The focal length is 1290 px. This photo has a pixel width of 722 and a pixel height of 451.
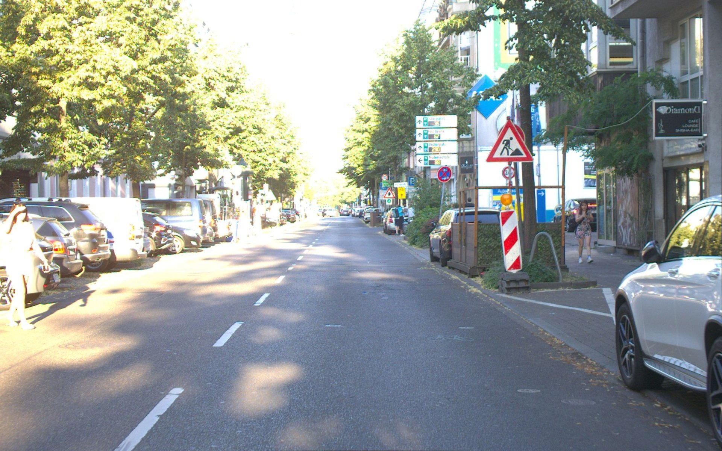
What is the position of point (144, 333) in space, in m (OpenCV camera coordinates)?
(-2.61, 1.37, 15.69)

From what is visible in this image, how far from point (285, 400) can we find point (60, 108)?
26122mm

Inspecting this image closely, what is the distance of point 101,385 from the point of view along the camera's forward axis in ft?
36.1

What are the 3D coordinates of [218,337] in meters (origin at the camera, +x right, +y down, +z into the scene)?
(-1.60, 1.33, 14.71)

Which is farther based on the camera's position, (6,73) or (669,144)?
(6,73)

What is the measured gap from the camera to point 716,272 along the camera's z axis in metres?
8.43

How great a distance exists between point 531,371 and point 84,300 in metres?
12.2

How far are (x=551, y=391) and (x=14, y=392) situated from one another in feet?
14.8

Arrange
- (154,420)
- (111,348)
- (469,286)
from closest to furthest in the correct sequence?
(154,420) < (111,348) < (469,286)

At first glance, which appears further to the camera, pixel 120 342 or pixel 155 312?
pixel 155 312

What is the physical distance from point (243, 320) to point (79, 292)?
8.48 meters

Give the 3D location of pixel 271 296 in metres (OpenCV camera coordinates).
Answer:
(-1.50, 1.29, 22.15)

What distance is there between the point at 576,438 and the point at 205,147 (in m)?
53.0

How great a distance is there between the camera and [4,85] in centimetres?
3352

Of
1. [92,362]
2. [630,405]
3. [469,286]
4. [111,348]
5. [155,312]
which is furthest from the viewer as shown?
[469,286]

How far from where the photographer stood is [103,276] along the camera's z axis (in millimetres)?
29769

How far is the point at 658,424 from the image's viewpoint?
9175 millimetres

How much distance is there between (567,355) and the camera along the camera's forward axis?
13.5 m

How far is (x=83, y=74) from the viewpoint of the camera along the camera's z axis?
3384cm

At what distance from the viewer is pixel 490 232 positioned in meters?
26.7

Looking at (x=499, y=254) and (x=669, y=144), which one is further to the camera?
(x=669, y=144)

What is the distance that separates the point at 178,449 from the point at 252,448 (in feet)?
1.50

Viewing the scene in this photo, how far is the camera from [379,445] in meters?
8.23
